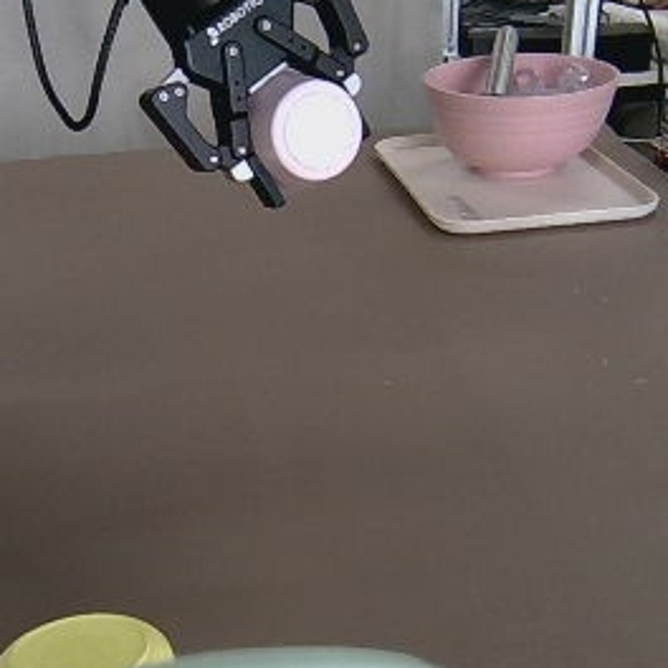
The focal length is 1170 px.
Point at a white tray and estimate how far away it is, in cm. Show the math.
Pixel: (583, 191)
Edge pixels: (400, 181), (655, 201)
Size in pixels = √((655 - 400)² + (201 - 181)²) = 256 px
Real size ≈ 25.2 cm
Depth = focal length · real size / size in pixels = 1170 · 25.2 / 256 = 115.2 cm
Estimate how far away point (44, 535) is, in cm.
71.0
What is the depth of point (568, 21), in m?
1.365
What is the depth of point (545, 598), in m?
0.625
